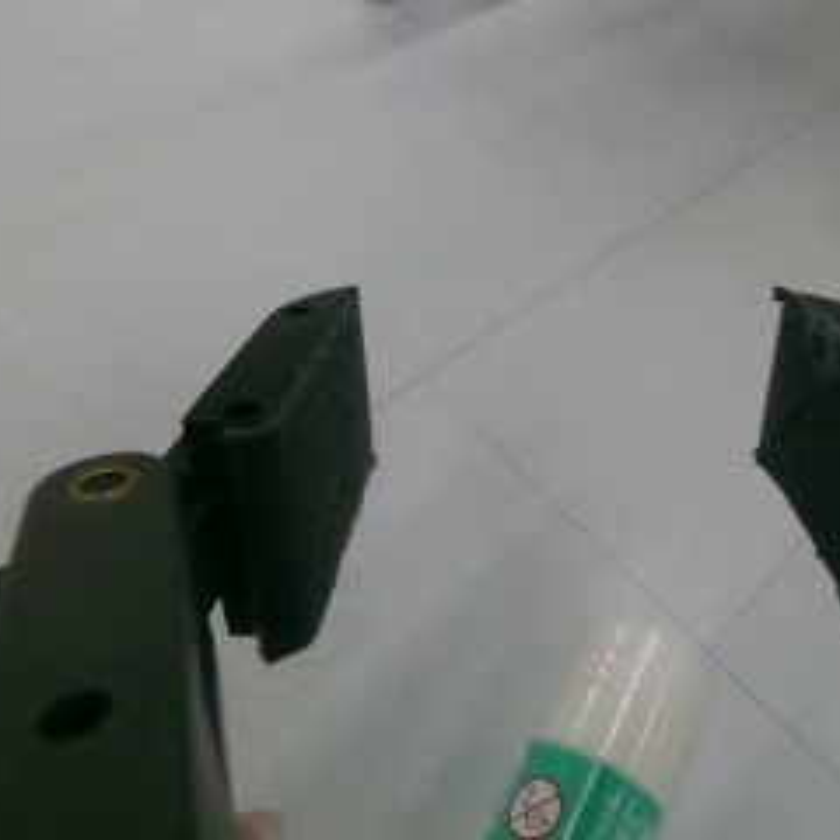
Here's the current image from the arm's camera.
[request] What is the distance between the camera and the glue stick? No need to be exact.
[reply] 12 centimetres.
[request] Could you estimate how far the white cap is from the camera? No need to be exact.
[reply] 13 centimetres.
